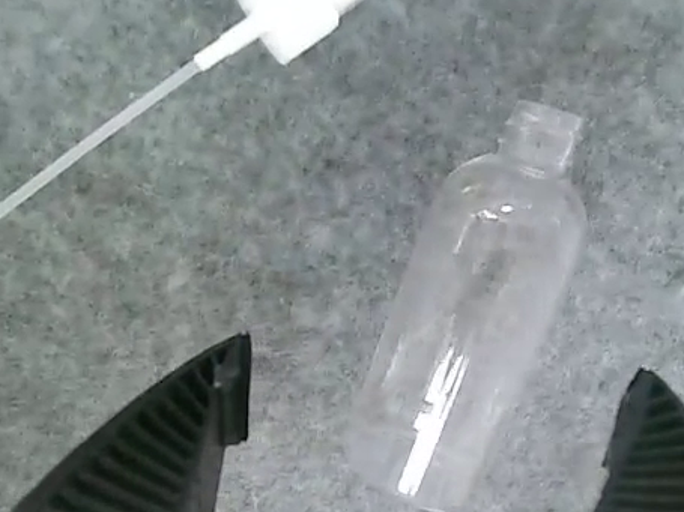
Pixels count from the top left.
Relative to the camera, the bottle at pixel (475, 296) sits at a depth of 22 cm.
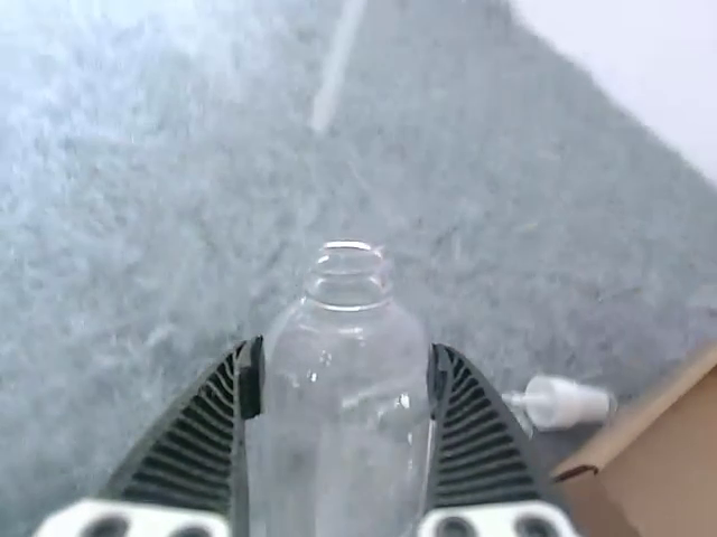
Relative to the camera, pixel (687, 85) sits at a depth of 41 cm.
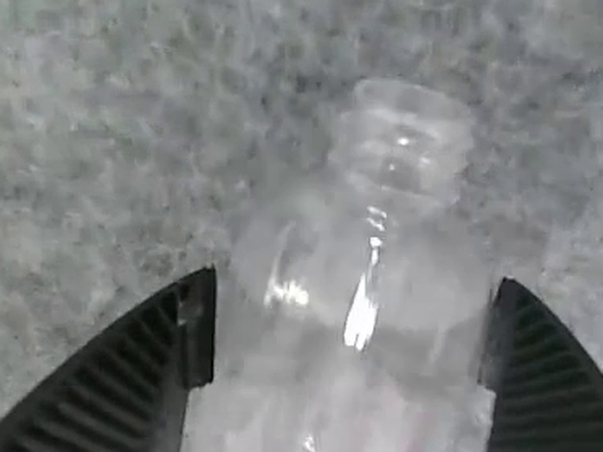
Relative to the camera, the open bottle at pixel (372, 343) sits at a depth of 13 cm.
